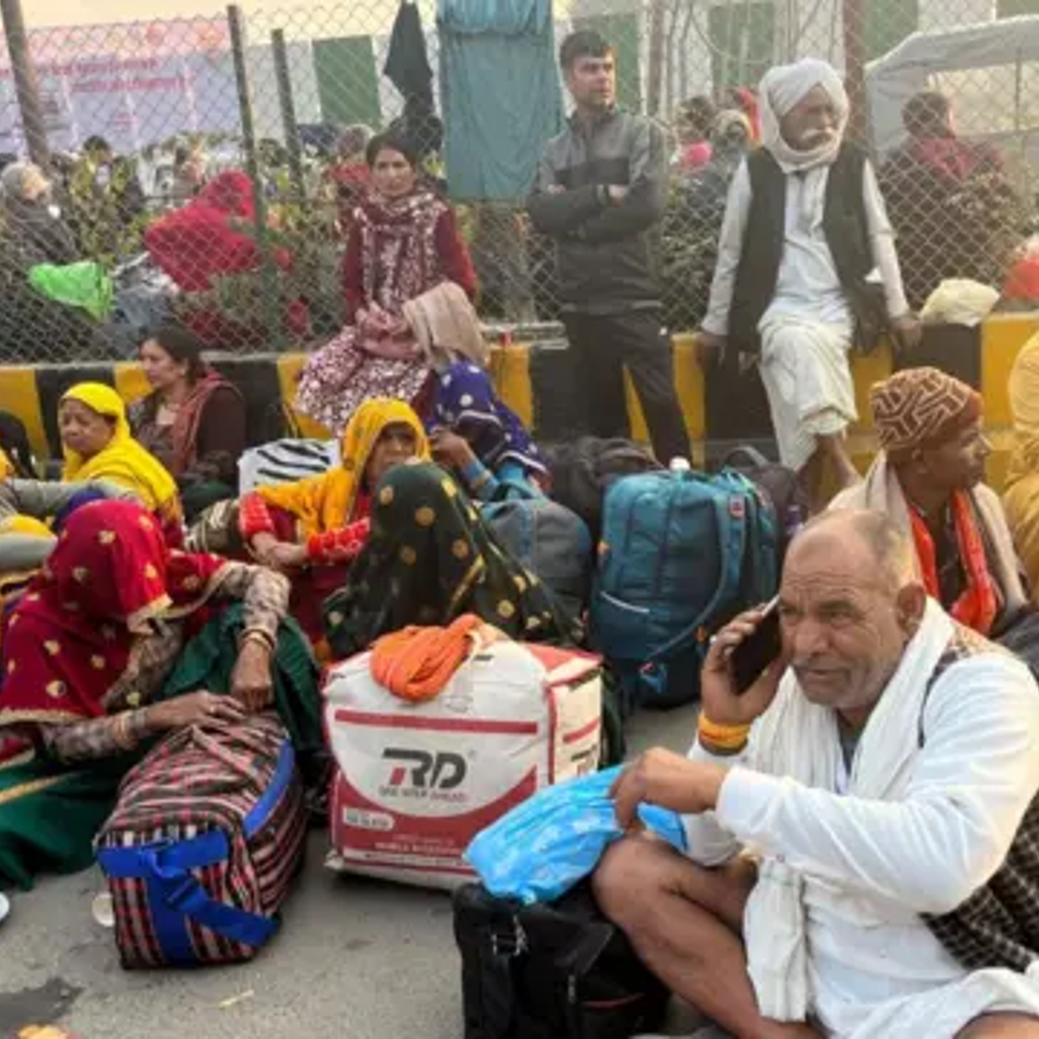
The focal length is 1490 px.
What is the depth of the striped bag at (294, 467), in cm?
571.5
